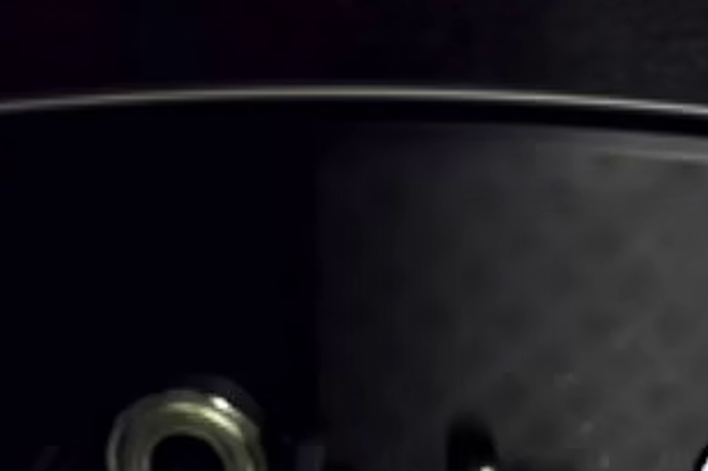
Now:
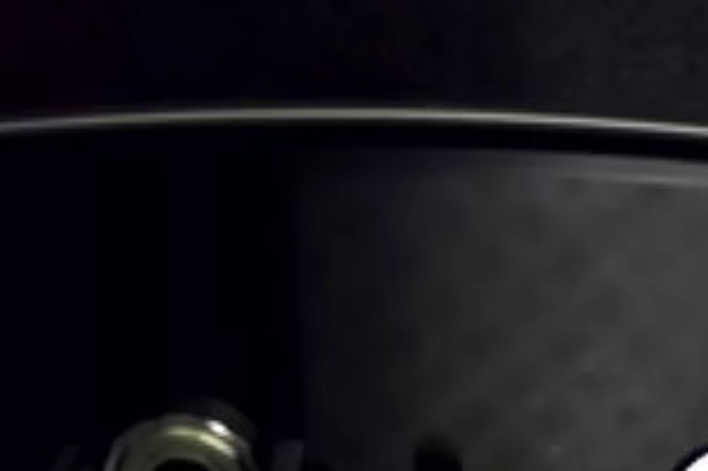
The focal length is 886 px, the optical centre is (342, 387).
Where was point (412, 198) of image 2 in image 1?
[447, 175]
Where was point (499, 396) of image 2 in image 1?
[532, 373]
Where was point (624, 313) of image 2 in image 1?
[655, 292]
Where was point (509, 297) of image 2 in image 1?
[541, 274]
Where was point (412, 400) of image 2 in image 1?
[445, 377]
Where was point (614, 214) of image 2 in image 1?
[646, 193]
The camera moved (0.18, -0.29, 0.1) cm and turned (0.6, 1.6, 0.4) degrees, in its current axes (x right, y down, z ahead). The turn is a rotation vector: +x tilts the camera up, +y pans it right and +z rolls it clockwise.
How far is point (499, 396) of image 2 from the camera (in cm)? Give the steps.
Match in image 1: (532, 373)
Lens distortion: small
Corrected for the turn = (532, 373) rotated by (-0.6, -1.6, -0.4) degrees = (506, 381)
Shift in y = 381 - 396 = -15 px
Pixels from centre = 381 - 387 = -6 px
Depth = (focal length * move down - pixels from centre * move ahead) / shift = (886 * (-0.29) - (-6) * 0.1) / (-15) = (-256.94 - (-0.6)) / (-15) = -256.34 / (-15) = 17.1 cm
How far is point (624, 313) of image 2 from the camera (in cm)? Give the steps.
Match in image 1: (655, 292)
Lens distortion: too large to triangulate
Estimated depth ~ 16.9 cm
